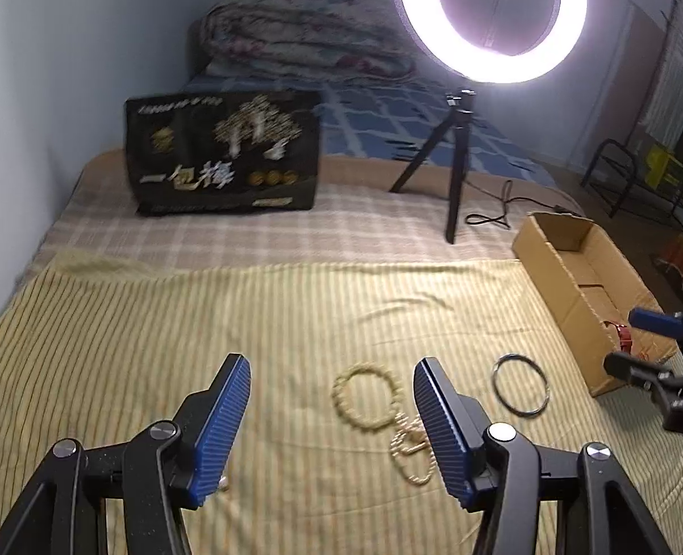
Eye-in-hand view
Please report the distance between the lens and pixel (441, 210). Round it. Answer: 51 cm
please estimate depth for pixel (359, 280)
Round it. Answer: 37 cm
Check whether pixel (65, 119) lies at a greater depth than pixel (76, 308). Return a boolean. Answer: True
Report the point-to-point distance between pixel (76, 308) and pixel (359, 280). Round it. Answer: 29 cm
